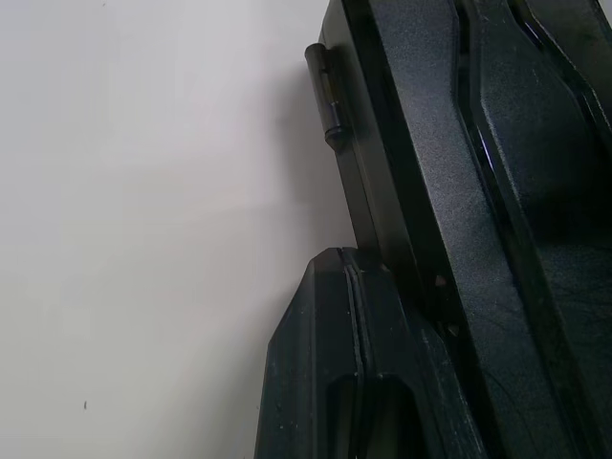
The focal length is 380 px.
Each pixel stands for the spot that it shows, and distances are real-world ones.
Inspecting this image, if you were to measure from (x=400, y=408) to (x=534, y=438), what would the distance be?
2.5cm

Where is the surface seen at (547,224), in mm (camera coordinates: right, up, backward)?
(49, 1, -76)

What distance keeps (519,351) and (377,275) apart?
0.093ft

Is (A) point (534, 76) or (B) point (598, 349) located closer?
(B) point (598, 349)

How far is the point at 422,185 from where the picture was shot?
0.249ft

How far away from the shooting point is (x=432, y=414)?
53 mm

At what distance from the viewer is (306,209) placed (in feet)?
0.357

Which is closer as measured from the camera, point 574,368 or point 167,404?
point 574,368

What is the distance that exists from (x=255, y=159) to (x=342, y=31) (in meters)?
0.042

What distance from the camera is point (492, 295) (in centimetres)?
6.9

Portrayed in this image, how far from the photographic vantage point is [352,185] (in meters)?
0.099

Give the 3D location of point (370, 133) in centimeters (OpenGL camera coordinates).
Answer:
(1.5, 2.3, -8.7)

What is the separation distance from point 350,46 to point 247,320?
0.074 meters

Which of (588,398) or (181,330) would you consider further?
(181,330)

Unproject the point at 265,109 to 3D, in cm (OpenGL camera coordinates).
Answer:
(-1.3, 3.8, -11.7)

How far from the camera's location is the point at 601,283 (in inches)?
2.87

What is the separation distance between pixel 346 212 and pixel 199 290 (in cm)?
4.6

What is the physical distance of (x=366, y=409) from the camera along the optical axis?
58 millimetres

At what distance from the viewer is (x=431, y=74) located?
0.085 m

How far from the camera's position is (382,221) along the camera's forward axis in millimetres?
85

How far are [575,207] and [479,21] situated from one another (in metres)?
0.051
